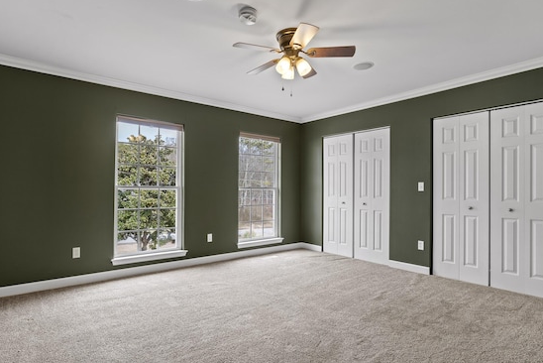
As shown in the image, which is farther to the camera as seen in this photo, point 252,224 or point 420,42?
point 252,224

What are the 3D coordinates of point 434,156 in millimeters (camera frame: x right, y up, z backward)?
(2229, 343, -4433)

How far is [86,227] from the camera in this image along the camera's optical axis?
384 centimetres

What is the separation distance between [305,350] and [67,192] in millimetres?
3221

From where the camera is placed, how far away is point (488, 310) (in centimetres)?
309

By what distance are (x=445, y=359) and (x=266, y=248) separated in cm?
373

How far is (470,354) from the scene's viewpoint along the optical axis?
2.25m

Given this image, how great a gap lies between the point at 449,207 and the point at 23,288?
5234mm

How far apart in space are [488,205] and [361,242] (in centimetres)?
189

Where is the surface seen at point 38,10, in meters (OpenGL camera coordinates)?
(-1.85, 1.35, -2.51)

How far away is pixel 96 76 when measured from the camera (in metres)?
3.93

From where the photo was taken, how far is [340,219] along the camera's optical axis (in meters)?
5.59

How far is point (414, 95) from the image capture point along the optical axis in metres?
4.62

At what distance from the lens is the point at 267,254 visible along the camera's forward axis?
5596 millimetres

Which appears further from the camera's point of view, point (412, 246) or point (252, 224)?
point (252, 224)

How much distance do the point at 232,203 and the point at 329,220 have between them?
5.94 feet

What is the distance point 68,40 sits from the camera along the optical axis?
2999 mm

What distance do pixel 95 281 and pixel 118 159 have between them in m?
1.57

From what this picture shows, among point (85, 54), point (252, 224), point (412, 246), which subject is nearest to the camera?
point (85, 54)

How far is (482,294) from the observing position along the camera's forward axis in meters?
3.59

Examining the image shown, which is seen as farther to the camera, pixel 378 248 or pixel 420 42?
pixel 378 248

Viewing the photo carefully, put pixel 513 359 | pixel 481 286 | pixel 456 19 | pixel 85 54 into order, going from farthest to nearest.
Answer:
pixel 481 286
pixel 85 54
pixel 456 19
pixel 513 359

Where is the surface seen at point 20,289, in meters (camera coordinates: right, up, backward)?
(-2.76, -1.18, -3.40)
